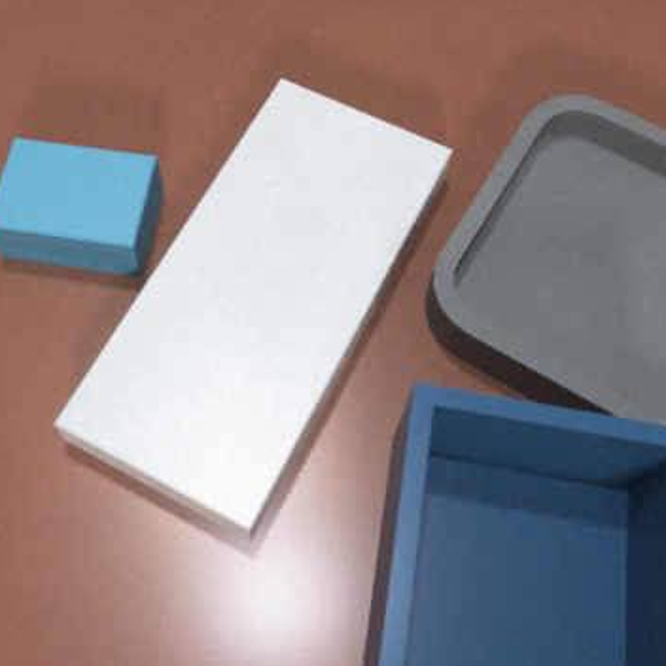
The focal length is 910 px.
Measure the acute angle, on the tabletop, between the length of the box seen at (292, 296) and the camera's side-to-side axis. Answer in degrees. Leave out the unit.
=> 64
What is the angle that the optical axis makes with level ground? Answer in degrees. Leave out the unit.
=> 67
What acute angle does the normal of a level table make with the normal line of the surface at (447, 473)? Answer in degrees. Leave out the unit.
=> 0
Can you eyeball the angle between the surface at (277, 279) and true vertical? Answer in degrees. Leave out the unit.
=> 90
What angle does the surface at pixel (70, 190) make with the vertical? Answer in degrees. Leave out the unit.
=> 90
